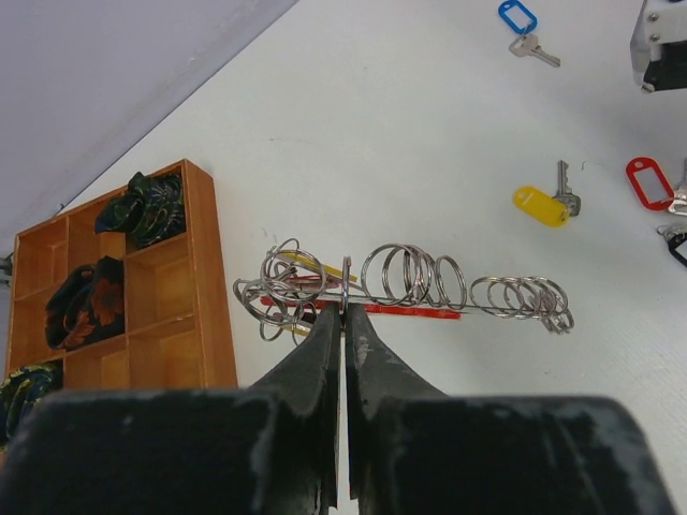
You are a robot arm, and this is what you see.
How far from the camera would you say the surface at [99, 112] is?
52.5 centimetres

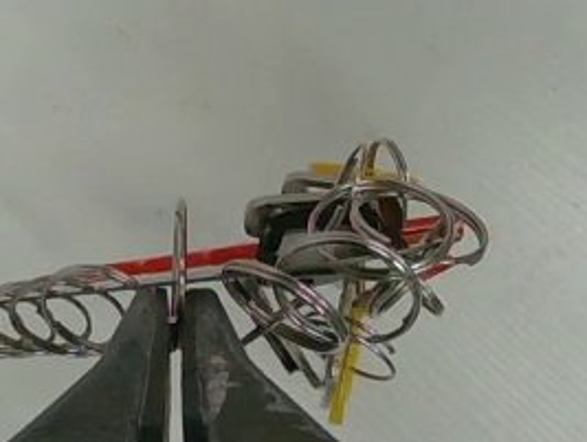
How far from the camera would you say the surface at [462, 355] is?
31.2 centimetres

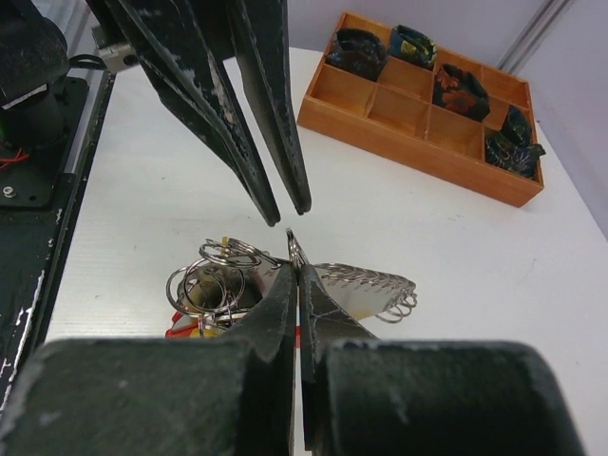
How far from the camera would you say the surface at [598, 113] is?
58.4 centimetres

